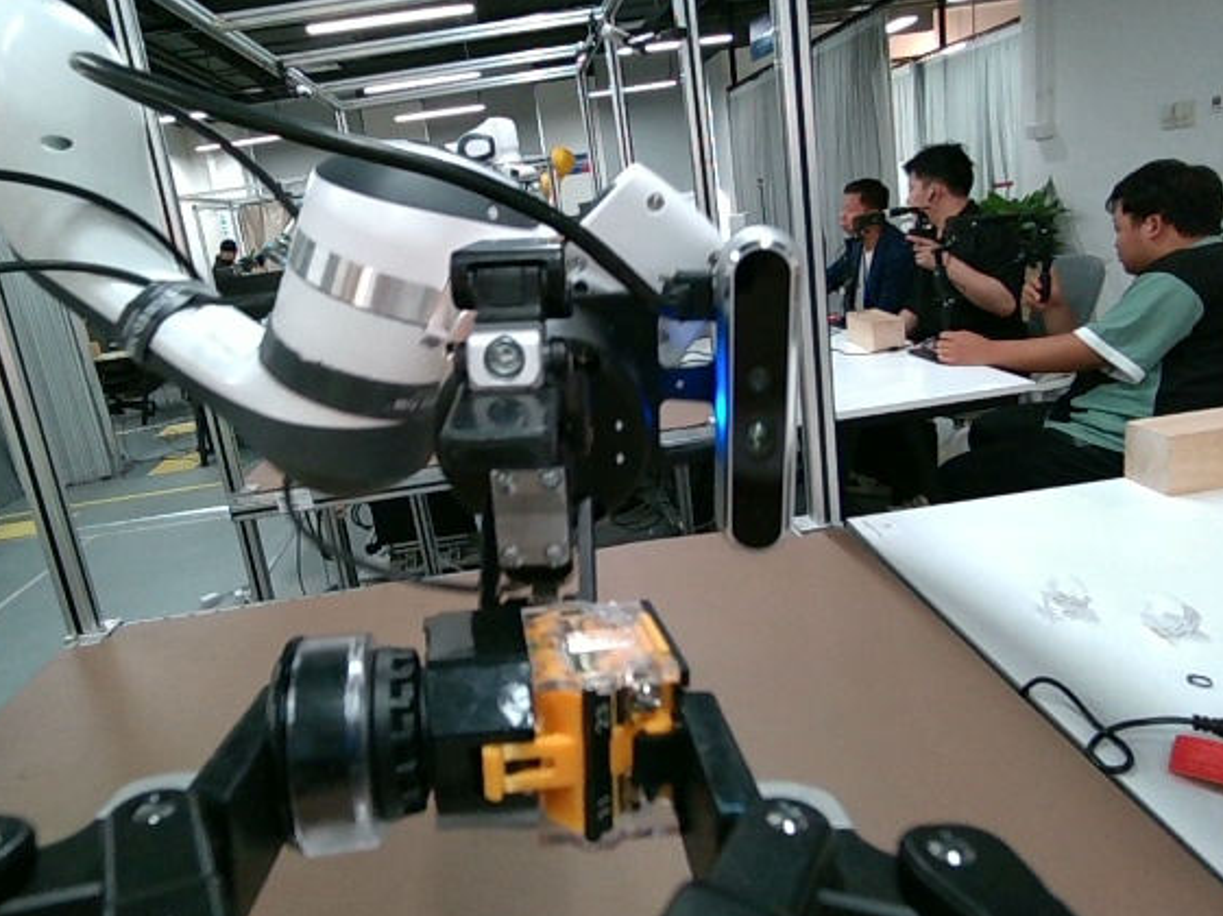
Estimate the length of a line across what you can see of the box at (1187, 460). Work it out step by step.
Real span ≈ 11.3 cm
Edge pixels: (1181, 415), (1191, 491)
Span in the image = √((1191 - 1181)² + (491 - 415)²) = 77 px
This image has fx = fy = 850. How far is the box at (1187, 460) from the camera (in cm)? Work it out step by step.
Distance from the camera = focal length × real span / span in the image = 850 × 11.3 / 77 = 124.7 cm
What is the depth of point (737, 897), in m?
0.09
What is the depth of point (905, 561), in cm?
113.7
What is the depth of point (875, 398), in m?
2.04
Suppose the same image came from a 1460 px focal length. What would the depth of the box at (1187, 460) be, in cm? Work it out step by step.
Distance from the camera = focal length × real span / span in the image = 1460 × 11.3 / 77 = 214.3 cm
